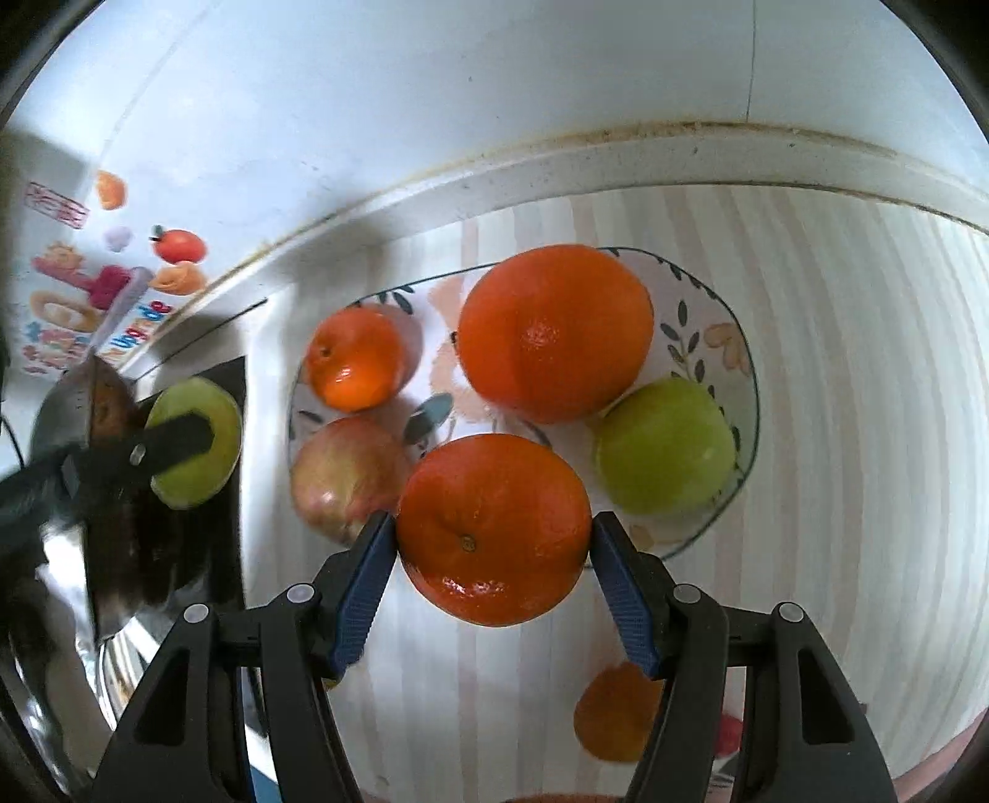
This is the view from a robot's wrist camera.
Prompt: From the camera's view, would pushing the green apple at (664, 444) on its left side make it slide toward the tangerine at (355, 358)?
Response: no

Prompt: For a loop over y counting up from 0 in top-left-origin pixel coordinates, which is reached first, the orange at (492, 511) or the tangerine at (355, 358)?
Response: the tangerine

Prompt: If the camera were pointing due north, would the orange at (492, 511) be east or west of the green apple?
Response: west

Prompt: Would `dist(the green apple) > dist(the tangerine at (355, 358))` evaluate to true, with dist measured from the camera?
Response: no

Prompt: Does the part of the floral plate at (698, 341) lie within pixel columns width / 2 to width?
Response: yes

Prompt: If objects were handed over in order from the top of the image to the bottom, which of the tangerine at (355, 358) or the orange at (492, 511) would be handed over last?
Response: the orange

